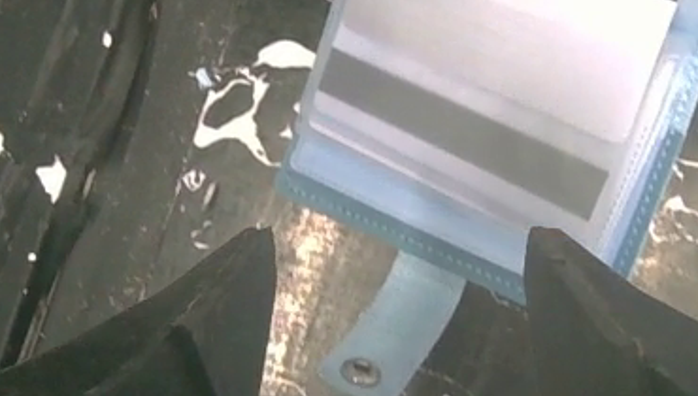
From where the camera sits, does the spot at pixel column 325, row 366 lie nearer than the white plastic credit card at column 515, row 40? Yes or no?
no
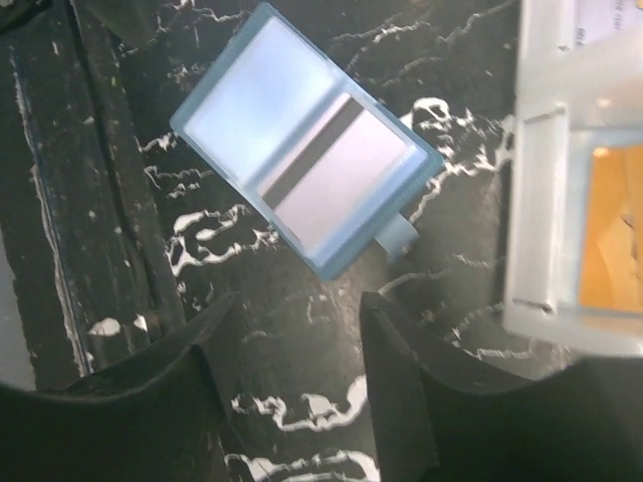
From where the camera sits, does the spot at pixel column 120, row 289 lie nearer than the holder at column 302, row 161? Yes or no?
no
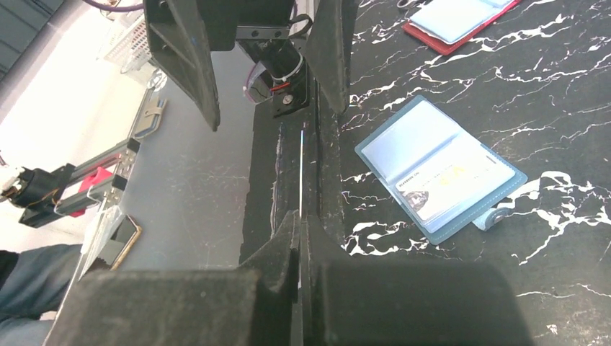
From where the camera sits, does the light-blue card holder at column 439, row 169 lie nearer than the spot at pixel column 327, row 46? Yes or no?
no
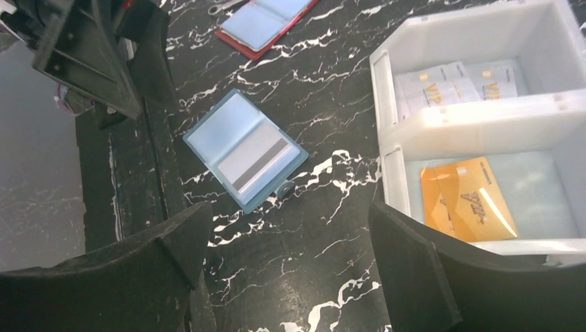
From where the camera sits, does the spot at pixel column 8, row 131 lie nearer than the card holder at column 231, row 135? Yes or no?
no
